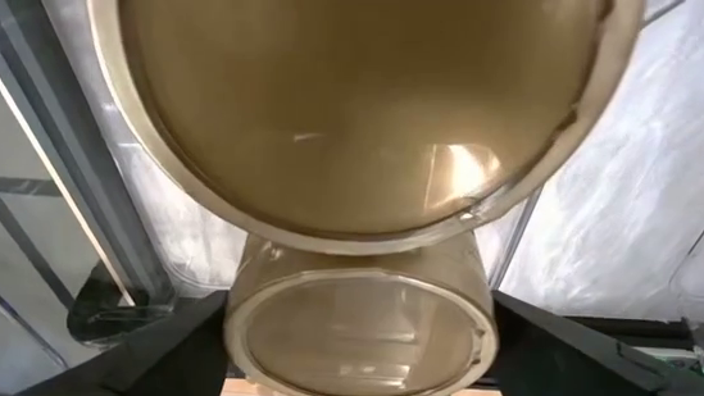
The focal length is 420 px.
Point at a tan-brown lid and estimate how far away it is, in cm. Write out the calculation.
Location: (340, 117)
Opposite edges: (134, 126), (589, 126)
Apparent span = 589 - 134 = 455 px
Physical span ≈ 6.8 cm
Distance from the camera = focal length × physical span / apparent span = 420 × 6.8 / 455 = 6.3 cm
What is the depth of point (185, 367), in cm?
7.7
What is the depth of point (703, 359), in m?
0.243
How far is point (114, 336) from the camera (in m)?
0.252
